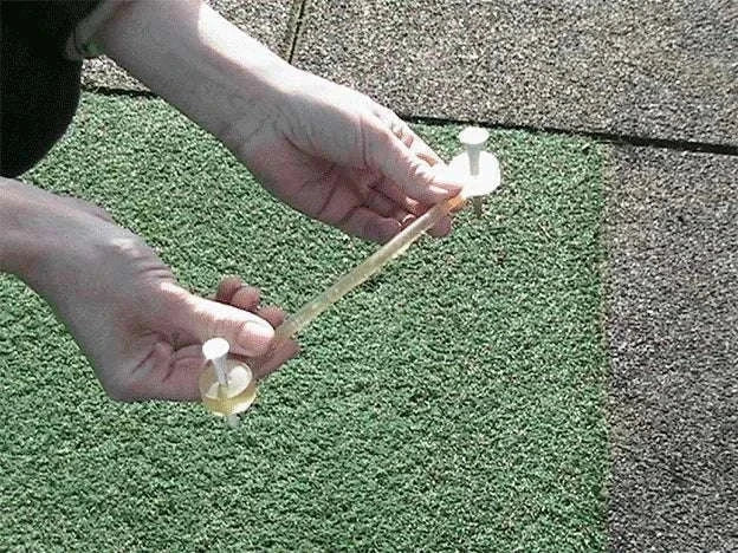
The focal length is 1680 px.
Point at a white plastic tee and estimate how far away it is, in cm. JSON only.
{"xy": [220, 366], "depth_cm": 101.7}
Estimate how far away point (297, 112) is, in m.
1.166
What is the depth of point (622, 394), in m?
1.427
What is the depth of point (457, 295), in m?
1.481
